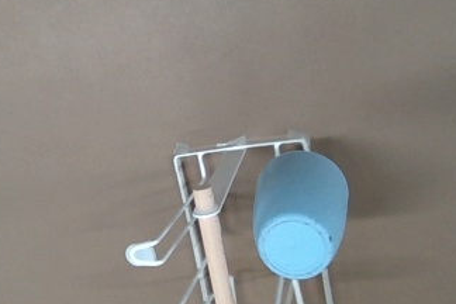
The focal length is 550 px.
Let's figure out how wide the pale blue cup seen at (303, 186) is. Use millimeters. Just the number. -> 67
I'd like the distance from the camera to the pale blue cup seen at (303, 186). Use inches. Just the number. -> 16.2
